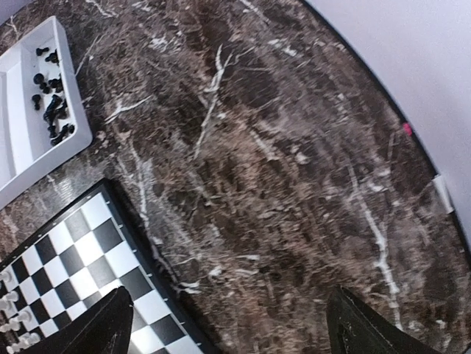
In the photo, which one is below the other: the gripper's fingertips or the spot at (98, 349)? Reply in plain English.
The spot at (98, 349) appears below the gripper's fingertips in the photo.
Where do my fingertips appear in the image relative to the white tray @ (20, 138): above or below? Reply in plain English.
The fingertips appear below the white tray @ (20, 138) in the image.
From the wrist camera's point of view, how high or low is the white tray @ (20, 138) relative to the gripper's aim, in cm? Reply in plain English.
Should be 1.4 centimeters up.
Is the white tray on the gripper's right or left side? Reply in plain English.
Left for the white tray.
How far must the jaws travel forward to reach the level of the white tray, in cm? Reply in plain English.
Around 23.3 centimeters forward.
